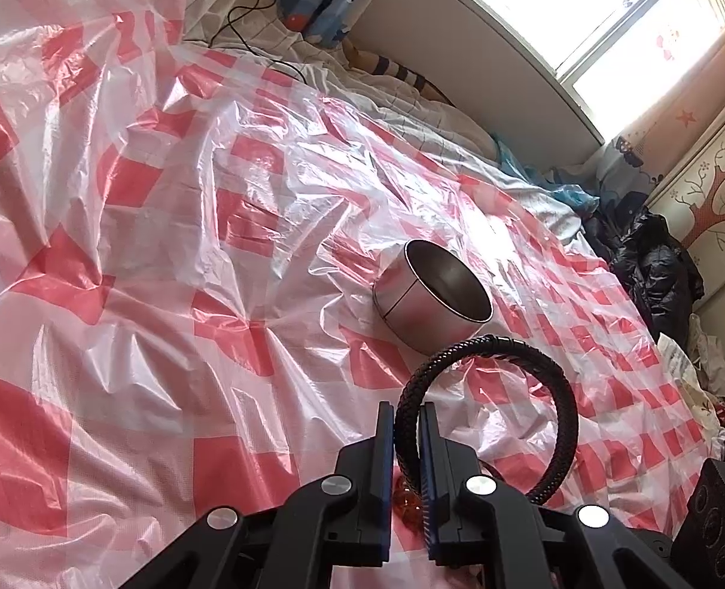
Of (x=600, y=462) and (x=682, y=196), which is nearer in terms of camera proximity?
(x=600, y=462)

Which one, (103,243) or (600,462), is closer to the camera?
(103,243)

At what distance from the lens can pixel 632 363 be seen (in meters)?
0.643

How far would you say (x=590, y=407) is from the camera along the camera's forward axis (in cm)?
41.2

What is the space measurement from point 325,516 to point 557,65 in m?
1.762

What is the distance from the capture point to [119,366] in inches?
5.51

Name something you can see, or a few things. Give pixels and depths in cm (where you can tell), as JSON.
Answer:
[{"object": "tin", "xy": [433, 302], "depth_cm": 27.8}, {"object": "black braided bracelet", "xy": [523, 362]}]

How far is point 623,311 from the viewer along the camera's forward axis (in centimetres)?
78.0

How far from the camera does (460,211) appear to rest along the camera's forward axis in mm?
615

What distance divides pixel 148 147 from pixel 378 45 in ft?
3.239

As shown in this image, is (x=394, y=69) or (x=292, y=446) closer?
(x=292, y=446)

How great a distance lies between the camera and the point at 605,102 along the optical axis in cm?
120.6

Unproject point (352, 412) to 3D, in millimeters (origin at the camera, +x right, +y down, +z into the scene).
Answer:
(-7, 69, 209)

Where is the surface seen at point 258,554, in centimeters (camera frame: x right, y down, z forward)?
(-2.4, 5.3, 6.1)

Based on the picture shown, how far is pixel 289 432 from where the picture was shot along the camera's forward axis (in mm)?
169

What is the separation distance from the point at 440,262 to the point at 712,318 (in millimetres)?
1697

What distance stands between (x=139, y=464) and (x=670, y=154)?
6.023ft

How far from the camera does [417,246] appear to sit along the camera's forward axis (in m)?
0.337
